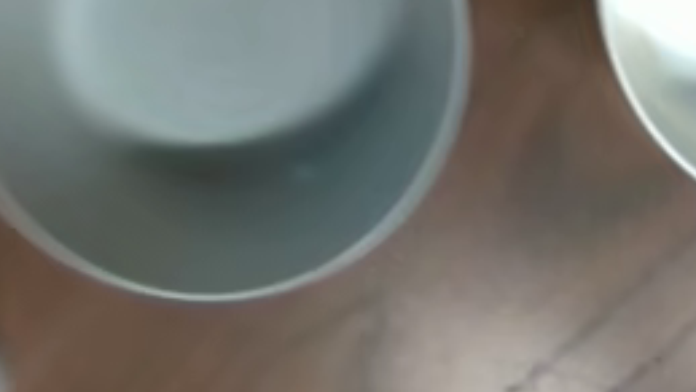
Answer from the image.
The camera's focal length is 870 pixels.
### From the surface at (253, 73), how far is the surface at (25, 291), in centimeters? A rough figure will do.
10

### The surface at (55, 170) is how far from the camera, in centimeters? A rough figure will do.
23

### Give me the depth of the surface at (25, 291). [centimeters] A rough figure will do.
26

### Checking: how far is the surface at (253, 73) from my camera right now, in centimeters? A rough figure will do.
24

### From the camera, how far is the surface at (412, 183), in centimeters? A rough figure will do.
24

